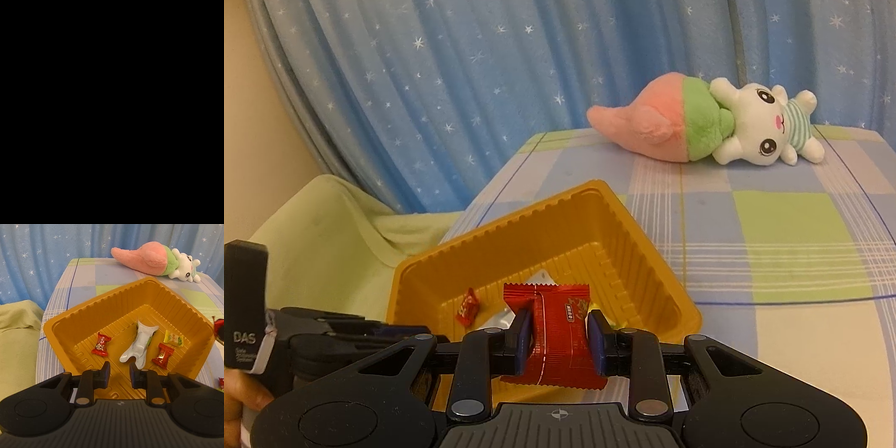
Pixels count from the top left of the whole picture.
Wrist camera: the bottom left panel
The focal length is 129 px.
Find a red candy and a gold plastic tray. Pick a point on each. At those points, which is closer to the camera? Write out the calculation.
Red candy: pixel (101, 344), depth ≈ 22.3 cm
Gold plastic tray: pixel (63, 320), depth ≈ 19.3 cm
Comparison: 19.3 < 22.3
Answer: gold plastic tray
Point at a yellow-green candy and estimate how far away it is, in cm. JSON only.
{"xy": [173, 339], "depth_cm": 25.6}
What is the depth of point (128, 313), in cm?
29.8
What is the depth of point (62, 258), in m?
0.526
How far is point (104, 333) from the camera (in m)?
0.259
